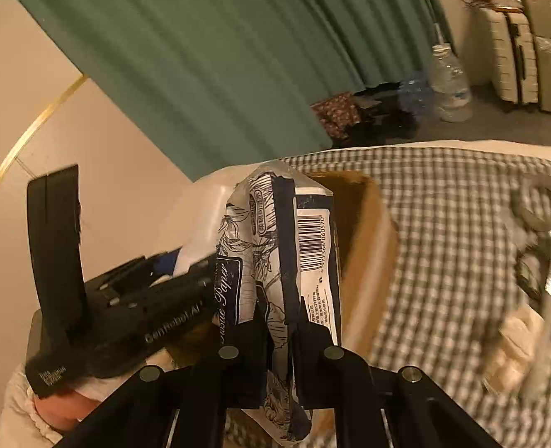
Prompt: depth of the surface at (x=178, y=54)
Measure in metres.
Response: Maybe 0.783 metres.

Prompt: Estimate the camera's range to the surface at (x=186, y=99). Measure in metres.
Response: Approximately 0.845 metres.

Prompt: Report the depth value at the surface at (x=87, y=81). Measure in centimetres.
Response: Somewhere near 53.3 centimetres.

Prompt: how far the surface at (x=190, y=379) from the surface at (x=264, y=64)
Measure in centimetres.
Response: The distance is about 132.7 centimetres.

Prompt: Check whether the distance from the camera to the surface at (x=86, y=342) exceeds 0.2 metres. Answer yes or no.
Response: no

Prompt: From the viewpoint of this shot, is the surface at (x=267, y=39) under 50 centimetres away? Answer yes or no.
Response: no

